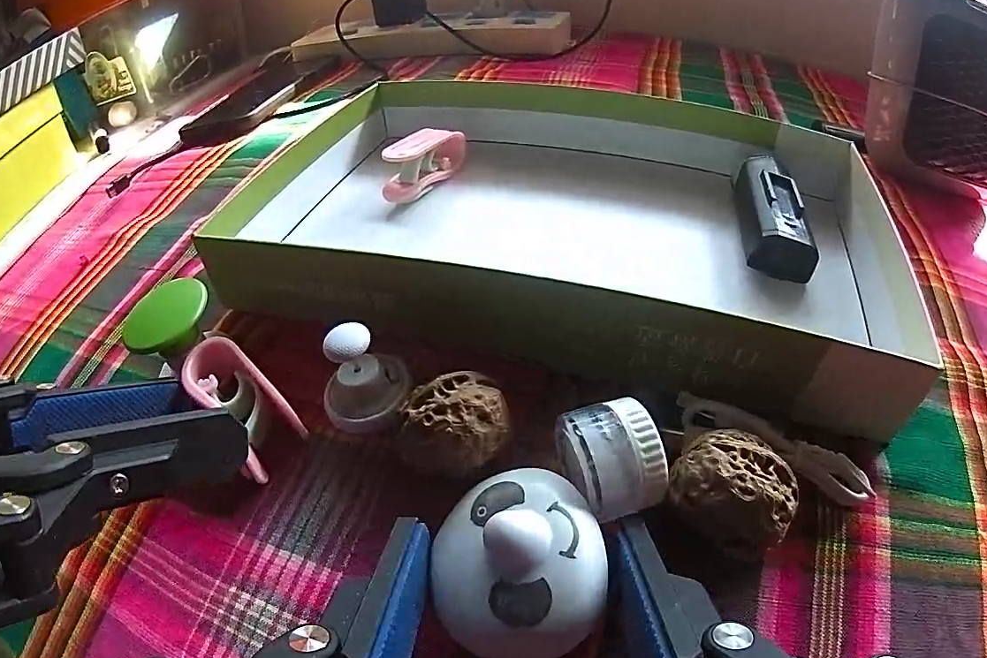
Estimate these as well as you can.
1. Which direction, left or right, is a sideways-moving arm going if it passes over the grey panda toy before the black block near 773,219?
right
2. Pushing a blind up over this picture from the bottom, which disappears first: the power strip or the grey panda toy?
the grey panda toy
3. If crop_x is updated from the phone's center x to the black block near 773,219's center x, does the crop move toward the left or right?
right
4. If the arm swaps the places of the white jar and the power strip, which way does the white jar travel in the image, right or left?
left
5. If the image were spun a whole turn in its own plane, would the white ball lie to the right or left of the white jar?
left
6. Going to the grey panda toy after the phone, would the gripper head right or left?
right
